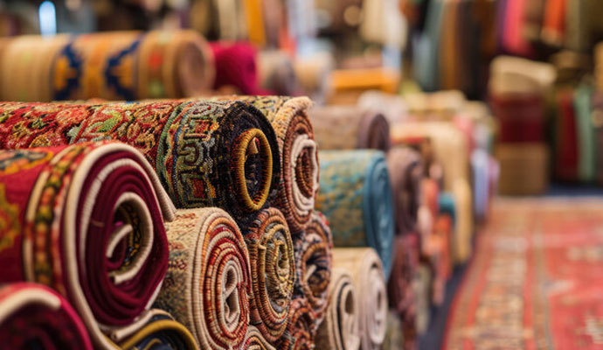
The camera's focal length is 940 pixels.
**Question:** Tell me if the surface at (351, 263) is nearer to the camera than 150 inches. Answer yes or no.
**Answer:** yes

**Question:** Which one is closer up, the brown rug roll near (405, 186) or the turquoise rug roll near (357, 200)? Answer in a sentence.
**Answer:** Between the brown rug roll near (405, 186) and the turquoise rug roll near (357, 200), the one more in the foreground is the turquoise rug roll.

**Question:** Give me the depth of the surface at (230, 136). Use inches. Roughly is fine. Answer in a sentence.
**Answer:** The distance between the lens and the surface at (230, 136) is 51 inches.

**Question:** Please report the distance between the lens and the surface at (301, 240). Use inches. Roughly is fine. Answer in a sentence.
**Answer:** From where the picture was taken, the surface at (301, 240) is about 59 inches away.

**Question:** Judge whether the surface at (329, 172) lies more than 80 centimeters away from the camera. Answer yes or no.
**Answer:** yes

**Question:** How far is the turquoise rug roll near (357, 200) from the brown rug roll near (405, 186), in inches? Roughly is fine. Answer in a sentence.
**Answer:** The distance separating the turquoise rug roll near (357, 200) and the brown rug roll near (405, 186) is roughly 16 inches.

